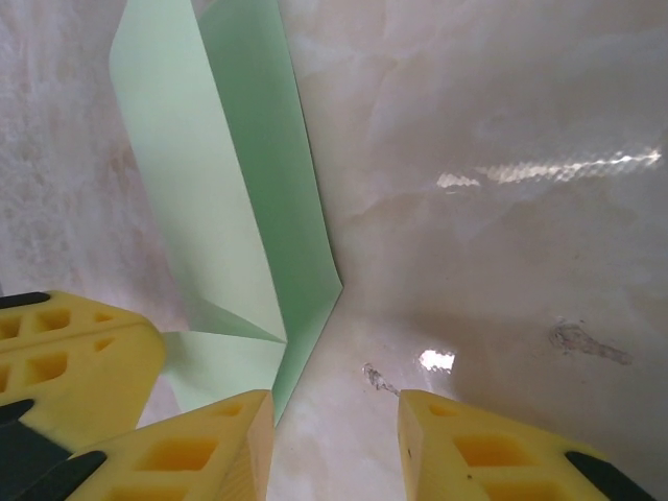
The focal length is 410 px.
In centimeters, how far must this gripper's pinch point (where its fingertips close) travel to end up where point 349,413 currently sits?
3.2

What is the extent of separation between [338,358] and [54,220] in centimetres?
27.1

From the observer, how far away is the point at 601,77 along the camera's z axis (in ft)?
0.218

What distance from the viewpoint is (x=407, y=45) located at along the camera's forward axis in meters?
0.088

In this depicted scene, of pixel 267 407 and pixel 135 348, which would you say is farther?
pixel 135 348

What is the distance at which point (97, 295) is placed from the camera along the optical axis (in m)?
0.261

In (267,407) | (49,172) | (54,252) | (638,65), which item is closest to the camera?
(638,65)

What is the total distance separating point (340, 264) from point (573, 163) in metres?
0.061

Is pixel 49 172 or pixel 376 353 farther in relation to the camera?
pixel 49 172

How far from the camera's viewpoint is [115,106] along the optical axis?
7.43 inches

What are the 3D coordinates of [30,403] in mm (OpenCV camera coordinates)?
(-73, 36, 98)

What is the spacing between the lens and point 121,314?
0.127m

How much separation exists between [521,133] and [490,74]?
1.3 cm

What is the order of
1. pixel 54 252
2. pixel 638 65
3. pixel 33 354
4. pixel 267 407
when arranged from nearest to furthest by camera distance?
pixel 638 65, pixel 267 407, pixel 33 354, pixel 54 252

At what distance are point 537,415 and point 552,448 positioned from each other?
22 mm

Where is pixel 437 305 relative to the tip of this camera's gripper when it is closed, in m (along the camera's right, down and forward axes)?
(0.023, -0.024, 0.002)

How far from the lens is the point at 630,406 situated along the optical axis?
0.238 feet

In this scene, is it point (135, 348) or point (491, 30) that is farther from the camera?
point (135, 348)

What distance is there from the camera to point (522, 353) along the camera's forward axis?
0.276ft

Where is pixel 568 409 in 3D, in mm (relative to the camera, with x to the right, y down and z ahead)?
(46, 30, 80)

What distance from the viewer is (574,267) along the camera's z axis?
7.4cm

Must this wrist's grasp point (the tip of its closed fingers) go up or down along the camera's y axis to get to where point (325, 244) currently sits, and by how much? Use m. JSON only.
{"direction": "up", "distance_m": 0.038}

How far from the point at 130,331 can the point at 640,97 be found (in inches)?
5.19

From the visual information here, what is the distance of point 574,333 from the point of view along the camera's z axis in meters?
0.076

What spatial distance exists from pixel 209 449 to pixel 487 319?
60 mm

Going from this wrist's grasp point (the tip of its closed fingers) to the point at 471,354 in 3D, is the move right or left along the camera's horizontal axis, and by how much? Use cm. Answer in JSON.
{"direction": "right", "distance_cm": 3.0}

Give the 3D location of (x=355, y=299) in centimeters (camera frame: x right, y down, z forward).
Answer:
(0.6, 1.2, 11.2)
